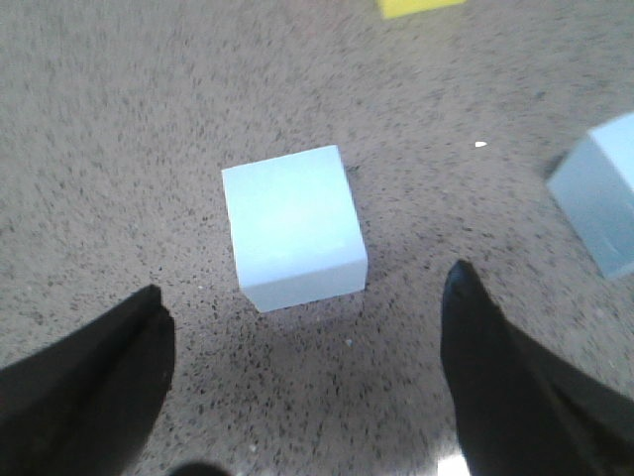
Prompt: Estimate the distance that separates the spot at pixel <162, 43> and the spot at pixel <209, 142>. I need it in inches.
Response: 3.6in

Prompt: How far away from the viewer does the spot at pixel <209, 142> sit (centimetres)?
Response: Looks like 30.9cm.

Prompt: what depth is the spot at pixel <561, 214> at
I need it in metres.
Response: It's roughly 0.278m from the lens.

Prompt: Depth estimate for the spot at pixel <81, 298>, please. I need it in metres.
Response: 0.273m from the camera.

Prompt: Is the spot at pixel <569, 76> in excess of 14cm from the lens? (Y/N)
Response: Y

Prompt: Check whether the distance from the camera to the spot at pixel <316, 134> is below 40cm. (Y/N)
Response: Y

